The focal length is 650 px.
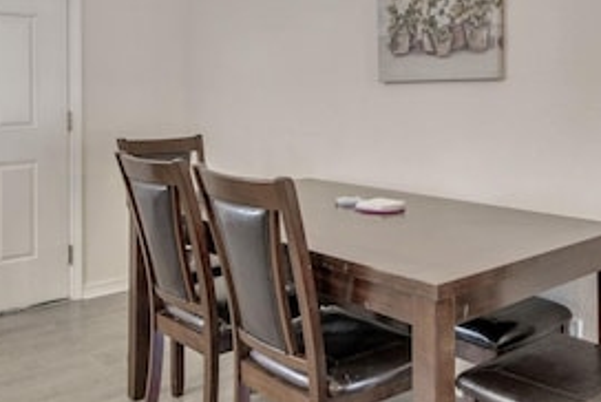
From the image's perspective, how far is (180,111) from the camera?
155 inches

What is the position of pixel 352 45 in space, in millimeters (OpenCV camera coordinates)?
(232, -692, 2789)

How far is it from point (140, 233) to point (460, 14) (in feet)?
4.46

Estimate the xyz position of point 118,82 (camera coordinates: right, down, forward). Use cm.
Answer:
(-102, -68, 368)

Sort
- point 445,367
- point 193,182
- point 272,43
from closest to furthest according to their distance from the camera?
point 445,367 → point 193,182 → point 272,43

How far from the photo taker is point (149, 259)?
7.23 ft

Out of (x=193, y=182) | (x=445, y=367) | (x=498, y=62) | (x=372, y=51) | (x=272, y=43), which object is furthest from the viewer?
(x=272, y=43)

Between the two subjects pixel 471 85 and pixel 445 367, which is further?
pixel 471 85

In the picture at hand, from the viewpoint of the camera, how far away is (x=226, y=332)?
2069 mm

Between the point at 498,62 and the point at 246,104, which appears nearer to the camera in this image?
the point at 498,62

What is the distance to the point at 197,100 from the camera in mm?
3853

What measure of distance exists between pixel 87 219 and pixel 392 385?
8.19 feet

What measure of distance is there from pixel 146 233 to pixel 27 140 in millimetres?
1687

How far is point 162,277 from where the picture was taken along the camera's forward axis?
2.15m

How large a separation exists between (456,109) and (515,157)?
31cm

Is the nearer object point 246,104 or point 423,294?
point 423,294

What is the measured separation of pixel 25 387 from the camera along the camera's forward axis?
268cm

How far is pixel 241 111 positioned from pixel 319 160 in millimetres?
681

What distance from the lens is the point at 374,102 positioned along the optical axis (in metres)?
2.73

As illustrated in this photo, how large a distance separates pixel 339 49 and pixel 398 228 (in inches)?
48.4

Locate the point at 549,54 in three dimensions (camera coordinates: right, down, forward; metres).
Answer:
(0.82, -0.49, 2.06)

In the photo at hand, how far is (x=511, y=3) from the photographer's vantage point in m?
2.14

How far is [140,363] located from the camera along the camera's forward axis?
2581 mm
